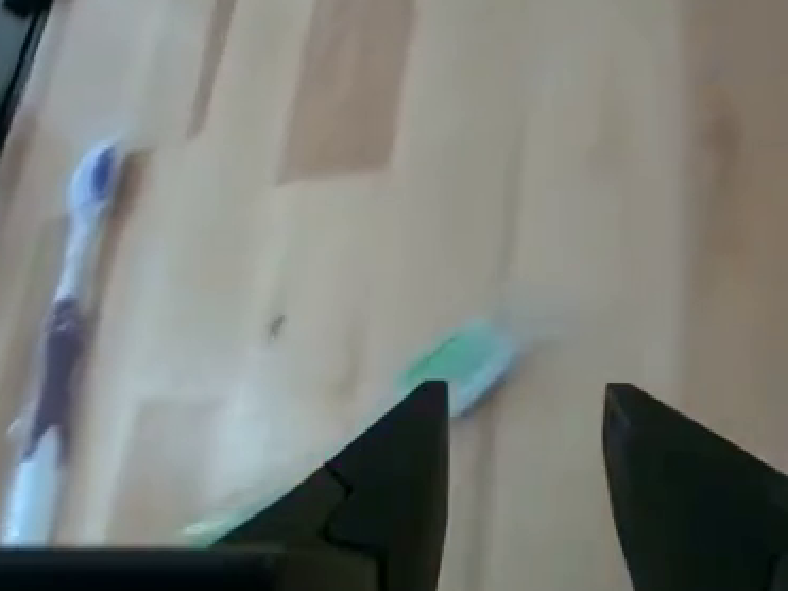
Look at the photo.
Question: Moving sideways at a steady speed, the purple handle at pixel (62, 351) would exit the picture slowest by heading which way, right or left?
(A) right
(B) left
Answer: A

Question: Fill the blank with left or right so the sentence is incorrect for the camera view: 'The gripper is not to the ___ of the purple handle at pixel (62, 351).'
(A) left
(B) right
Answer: B

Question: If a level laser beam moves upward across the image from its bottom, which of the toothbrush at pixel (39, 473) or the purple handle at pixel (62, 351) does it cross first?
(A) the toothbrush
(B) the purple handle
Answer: A

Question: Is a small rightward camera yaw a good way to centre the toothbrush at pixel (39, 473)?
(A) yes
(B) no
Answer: B

